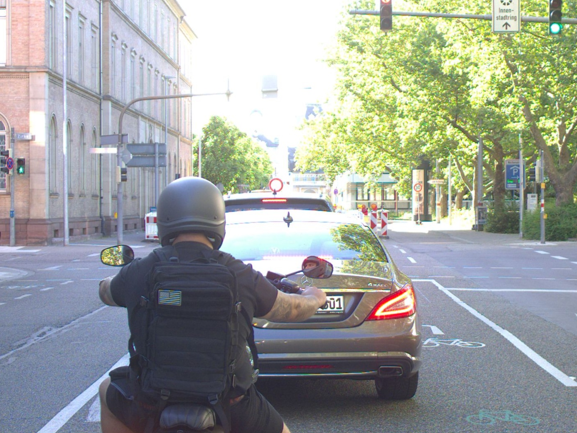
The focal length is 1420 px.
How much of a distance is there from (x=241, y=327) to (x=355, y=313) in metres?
4.75

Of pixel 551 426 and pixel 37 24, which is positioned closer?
pixel 551 426

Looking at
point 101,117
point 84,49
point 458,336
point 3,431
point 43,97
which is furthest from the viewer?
point 101,117

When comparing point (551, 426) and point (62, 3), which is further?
point (62, 3)

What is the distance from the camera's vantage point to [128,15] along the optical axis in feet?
208

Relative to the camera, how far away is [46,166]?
48.5 m

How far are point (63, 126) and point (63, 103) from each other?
1297 mm

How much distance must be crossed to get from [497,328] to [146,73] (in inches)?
2143

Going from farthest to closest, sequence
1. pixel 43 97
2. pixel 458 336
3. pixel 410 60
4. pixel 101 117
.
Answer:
pixel 410 60 > pixel 101 117 > pixel 43 97 > pixel 458 336

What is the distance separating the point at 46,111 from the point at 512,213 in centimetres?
2987

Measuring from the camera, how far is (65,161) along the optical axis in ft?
167

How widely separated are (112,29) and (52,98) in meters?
12.7

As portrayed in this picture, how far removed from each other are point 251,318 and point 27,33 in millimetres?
44808

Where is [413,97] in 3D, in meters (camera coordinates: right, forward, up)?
(6.63, 75.32, 6.27)

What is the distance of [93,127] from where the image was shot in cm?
5573

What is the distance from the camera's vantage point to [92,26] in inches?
2183

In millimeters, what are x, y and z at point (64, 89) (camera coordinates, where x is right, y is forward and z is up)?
(-7790, 49781, 4392)

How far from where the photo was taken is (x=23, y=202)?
48.6 metres

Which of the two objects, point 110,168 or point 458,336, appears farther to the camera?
point 110,168

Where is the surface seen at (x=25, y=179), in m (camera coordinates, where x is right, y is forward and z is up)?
(-8.89, 48.51, 1.24)

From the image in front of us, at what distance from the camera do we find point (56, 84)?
48497mm

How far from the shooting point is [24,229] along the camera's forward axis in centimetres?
4841

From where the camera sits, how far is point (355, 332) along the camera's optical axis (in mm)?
9696
